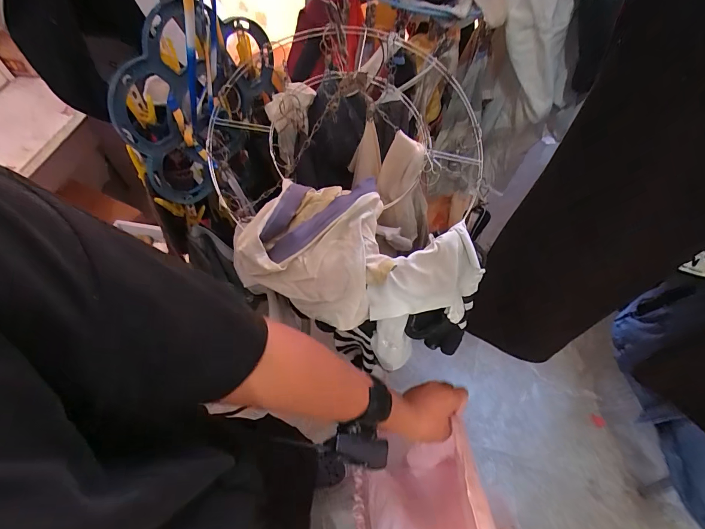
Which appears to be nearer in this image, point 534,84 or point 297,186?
point 297,186

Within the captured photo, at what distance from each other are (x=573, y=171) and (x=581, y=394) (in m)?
1.069

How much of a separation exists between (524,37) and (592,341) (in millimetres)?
979

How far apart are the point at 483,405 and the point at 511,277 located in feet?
2.884

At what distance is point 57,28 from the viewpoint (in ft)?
1.327

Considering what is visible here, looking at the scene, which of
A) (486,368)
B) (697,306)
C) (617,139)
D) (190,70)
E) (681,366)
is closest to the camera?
(617,139)

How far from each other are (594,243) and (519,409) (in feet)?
2.971

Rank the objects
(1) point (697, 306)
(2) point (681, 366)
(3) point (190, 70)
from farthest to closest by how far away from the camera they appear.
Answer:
(1) point (697, 306) > (2) point (681, 366) > (3) point (190, 70)

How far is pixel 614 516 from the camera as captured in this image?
1015 mm

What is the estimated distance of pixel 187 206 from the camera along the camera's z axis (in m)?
0.505

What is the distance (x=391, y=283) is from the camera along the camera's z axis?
1.340ft

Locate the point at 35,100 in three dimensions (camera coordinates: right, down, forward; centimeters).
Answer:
(-97.1, -50.3, 111.4)

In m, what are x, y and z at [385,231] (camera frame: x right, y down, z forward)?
(0.047, -0.048, 0.521)

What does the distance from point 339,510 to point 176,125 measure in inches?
43.10

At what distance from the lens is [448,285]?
0.437 metres

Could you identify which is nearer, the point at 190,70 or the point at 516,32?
the point at 190,70

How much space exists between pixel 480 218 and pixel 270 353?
0.347 metres

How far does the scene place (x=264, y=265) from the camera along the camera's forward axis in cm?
39.5

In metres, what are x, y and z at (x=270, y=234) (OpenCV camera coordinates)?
(-0.093, -0.034, 0.412)

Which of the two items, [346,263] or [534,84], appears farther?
[534,84]

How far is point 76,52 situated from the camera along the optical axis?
1.417ft

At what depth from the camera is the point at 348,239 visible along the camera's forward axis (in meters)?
0.397

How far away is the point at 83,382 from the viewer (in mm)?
183
